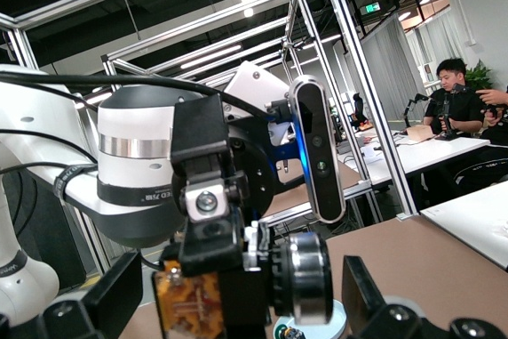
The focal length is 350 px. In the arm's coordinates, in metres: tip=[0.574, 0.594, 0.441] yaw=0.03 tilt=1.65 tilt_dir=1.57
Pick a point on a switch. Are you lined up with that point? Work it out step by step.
Switch: pixel (248, 286)
Where the gripper would land if it went straight down: (245, 262)
Gap right in the picture ~ 0.000 m
Gap up in the picture ~ -0.018 m
Picture right, in the arm's axes = (cos(yaw), sin(yaw)) = (cos(0.03), sin(0.03)) = (1.000, 0.030)
Picture up, in the arm's axes = (-sin(yaw), cos(yaw)) = (-0.030, 1.000)
Move = gap right * picture right + gap up * picture up = 0.000 * (1.000, 0.030) + (-0.018) * (-0.030, 1.000) = (0.001, -0.018) m
New position = tip + move = (0.574, 0.594) + (0.001, -0.018) = (0.575, 0.576) m
Distance to move = sqrt(0.001**2 + (-0.018)**2) = 0.018 m
Lined up (within 0.02 m)? 0.018 < 0.02, so yes
